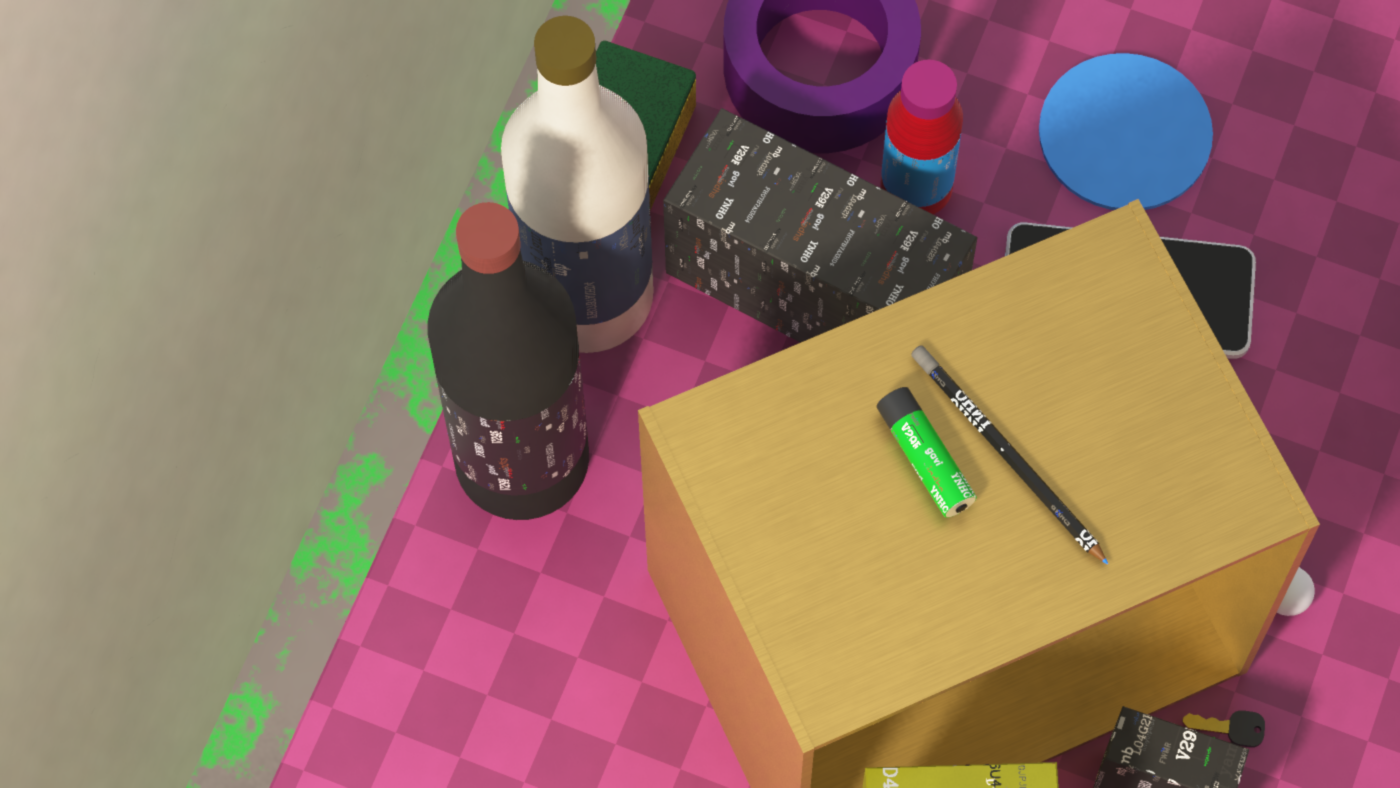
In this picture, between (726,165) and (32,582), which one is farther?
(32,582)

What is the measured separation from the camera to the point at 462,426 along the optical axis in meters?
1.748

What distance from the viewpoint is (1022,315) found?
1.643 meters

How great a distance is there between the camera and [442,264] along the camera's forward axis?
8.641 ft

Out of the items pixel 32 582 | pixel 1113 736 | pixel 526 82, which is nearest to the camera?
pixel 1113 736

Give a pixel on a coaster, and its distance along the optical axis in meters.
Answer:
[1125, 131], 1.942 meters

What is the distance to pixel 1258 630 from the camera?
1.749 meters

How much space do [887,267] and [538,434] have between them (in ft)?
0.706

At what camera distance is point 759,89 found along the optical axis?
6.246 feet

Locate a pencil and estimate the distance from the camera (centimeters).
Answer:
(1008,452), 160.8 centimeters

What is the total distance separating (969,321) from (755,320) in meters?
0.279

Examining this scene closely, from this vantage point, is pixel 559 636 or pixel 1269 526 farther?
pixel 559 636

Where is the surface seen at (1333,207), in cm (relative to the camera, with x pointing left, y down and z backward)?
(-36.6, -10.8, -192.7)

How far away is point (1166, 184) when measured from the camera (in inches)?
75.93

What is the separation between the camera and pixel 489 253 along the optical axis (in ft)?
5.210

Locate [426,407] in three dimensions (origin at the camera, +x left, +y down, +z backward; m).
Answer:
(0.212, 0.010, -2.588)

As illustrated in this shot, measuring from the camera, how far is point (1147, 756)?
171.6 centimetres

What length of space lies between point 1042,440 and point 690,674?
297 millimetres

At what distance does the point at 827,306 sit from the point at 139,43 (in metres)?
0.402
